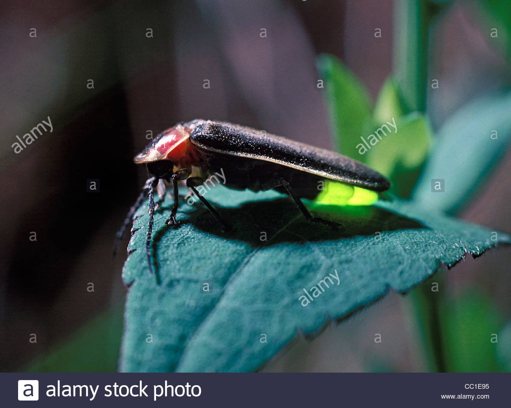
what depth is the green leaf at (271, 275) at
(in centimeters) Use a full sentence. In this image, the depth of the green leaf at (271, 275) is roughly 2.5 centimeters.
